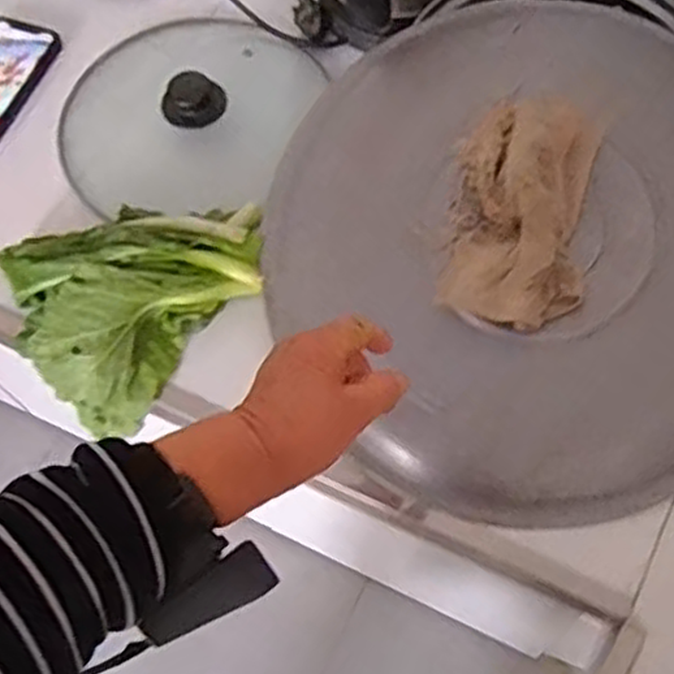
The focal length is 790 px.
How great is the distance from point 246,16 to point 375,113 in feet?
0.854

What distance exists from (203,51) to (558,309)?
1.473 ft

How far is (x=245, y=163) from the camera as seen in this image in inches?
32.08

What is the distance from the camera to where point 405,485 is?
0.602 metres

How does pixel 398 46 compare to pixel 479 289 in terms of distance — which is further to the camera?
pixel 398 46

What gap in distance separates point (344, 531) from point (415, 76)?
59.2cm

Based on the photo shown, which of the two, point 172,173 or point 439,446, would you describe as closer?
point 439,446

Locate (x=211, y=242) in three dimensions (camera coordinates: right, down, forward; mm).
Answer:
(-97, -72, 667)

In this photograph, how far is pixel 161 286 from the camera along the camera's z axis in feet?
2.163

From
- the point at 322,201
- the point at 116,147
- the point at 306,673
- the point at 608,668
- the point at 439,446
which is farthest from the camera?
the point at 306,673

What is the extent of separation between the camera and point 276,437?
403 millimetres

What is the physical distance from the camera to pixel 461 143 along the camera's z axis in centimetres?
62.7

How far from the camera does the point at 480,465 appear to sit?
587 mm

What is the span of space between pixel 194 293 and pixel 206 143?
0.652ft

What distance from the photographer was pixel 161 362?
0.671m

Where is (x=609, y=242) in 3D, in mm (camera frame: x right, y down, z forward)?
(205, -70, 592)

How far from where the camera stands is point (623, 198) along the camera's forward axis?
604 millimetres

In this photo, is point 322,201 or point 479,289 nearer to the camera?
point 479,289

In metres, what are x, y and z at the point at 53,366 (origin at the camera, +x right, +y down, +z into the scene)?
(-0.226, 0.027, 0.677)

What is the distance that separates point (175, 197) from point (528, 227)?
370 millimetres

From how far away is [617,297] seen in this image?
1.907 ft

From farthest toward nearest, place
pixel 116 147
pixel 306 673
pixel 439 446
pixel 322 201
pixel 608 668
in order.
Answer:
pixel 306 673
pixel 116 147
pixel 322 201
pixel 439 446
pixel 608 668

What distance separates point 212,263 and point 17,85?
0.981 ft
